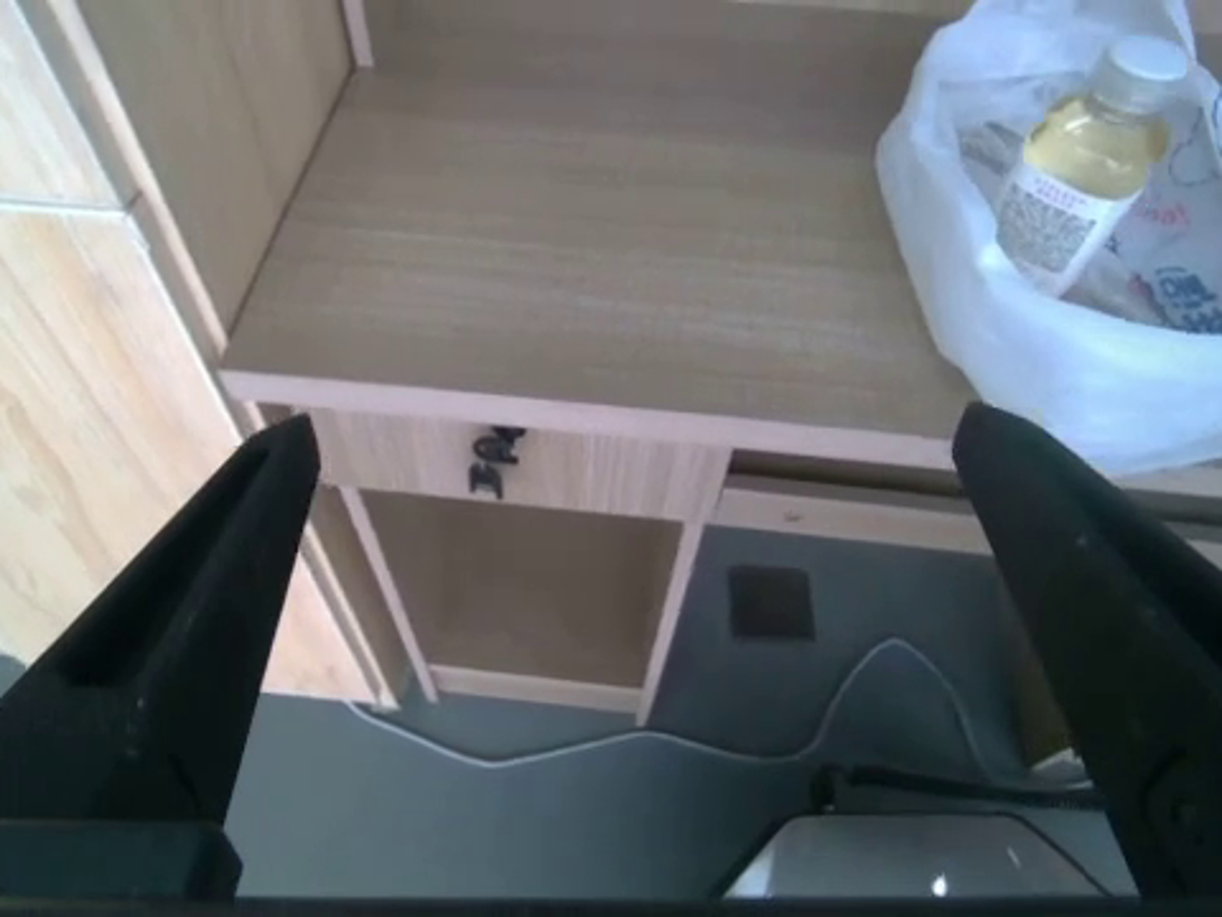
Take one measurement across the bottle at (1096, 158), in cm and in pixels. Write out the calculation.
Actual size ~ 5.5 cm
Edge pixels: (1044, 120), (1141, 190)
Size in pixels = sqrt((1141 - 1044)**2 + (190 - 120)**2) = 120 px
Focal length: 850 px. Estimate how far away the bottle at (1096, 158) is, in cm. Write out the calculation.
Depth = focal length * actual size / size in pixels = 850 * 5.5 / 120 = 39.0 cm
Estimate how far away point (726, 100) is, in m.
0.63
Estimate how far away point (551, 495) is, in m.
0.57
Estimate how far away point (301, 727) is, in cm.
104.5
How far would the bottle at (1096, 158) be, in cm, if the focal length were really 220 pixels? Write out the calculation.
Depth = focal length * actual size / size in pixels = 220 * 5.5 / 120 = 10.1 cm
